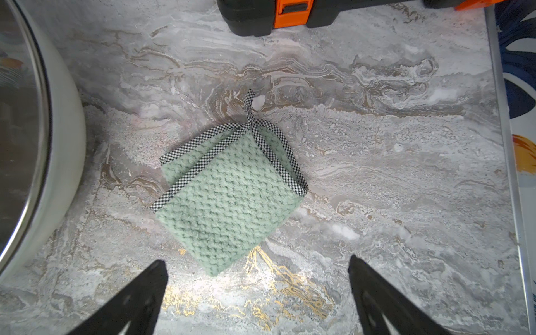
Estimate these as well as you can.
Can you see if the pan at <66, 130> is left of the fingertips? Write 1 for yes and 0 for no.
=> 1
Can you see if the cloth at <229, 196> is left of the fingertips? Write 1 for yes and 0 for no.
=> 1
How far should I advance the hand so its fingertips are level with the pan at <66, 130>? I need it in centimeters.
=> ~9.4 centimeters
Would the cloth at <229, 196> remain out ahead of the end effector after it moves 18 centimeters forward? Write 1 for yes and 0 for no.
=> 0
